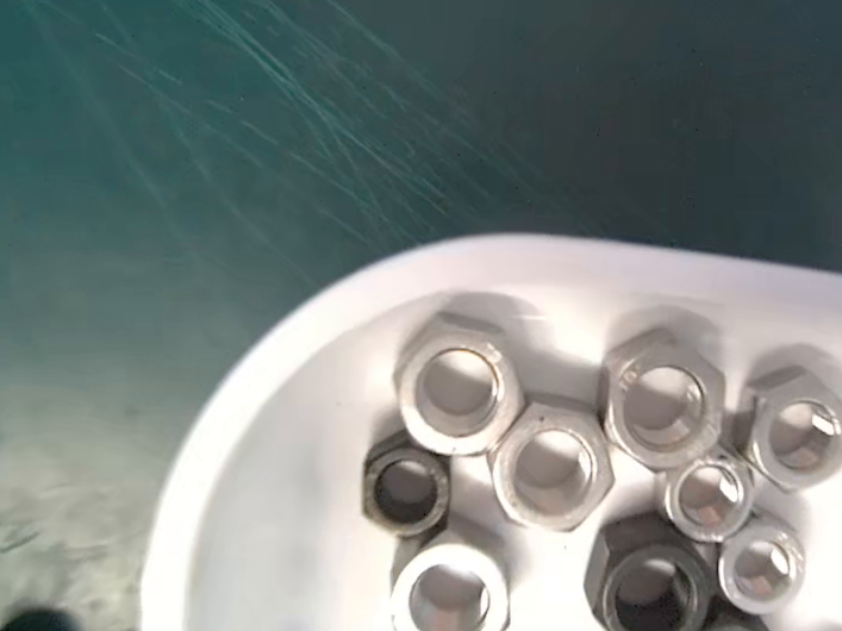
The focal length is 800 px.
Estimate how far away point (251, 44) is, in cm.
15.9
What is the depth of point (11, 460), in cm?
16.6
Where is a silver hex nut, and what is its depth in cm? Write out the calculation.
Pixel: (549, 473)
Edges: (512, 521), (592, 417)
Size in the image = √((592 − 512)² + (521 − 417)²) = 131 px
Physical size ≈ 2.5 cm
Depth = focal length × physical size / size in the image = 800 × 2.5 / 131 = 15.3 cm
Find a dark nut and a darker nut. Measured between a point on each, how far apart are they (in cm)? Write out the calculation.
Dark nut: pixel (406, 479), depth ≈ 16.4 cm
Darker nut: pixel (653, 592), depth ≈ 17.2 cm
Offset in the image plane ≈ 5.7 cm
Depth offset = 17.2 − 16.4 = 0.8 cm
Distance = √(offset in the image plane² + depth offset²) = √(5.7² + 0.8²) = 5.8 cm
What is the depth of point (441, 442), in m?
0.157
